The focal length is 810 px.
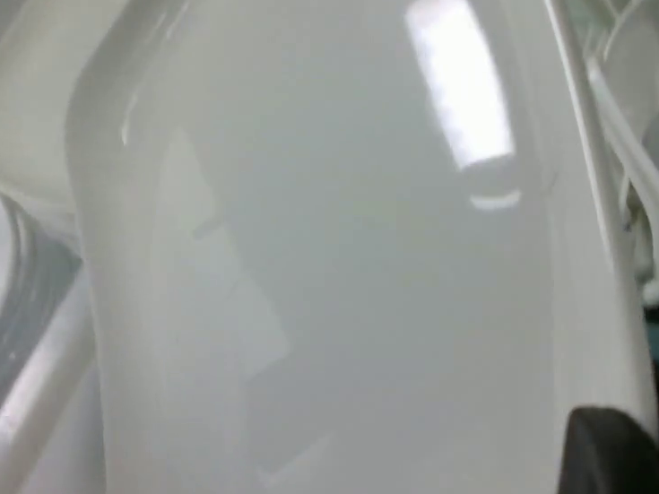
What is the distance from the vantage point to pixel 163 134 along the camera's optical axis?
306 mm

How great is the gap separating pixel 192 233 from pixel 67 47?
410 mm

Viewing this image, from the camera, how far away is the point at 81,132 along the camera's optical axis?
0.320m

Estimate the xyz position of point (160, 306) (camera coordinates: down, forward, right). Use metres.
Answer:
(0.021, 0.295, -0.061)

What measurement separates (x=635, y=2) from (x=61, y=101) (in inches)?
15.98

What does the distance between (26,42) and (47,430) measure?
1.252 feet

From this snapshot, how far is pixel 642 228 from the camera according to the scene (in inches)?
16.62

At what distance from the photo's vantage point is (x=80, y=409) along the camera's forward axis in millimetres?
394

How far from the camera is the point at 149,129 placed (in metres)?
0.311

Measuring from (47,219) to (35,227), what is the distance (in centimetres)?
8.9

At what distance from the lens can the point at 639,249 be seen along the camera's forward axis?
41.9cm

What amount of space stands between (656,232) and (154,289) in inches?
10.25

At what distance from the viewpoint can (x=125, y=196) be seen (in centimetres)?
31.2

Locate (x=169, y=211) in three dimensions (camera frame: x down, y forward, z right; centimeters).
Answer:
(-1.3, 29.8, -5.8)

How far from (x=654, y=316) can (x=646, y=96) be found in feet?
0.378

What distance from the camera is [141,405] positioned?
0.954 feet

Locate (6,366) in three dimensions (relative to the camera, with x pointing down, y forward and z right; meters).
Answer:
(0.064, 0.437, -0.172)

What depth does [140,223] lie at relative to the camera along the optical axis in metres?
0.306
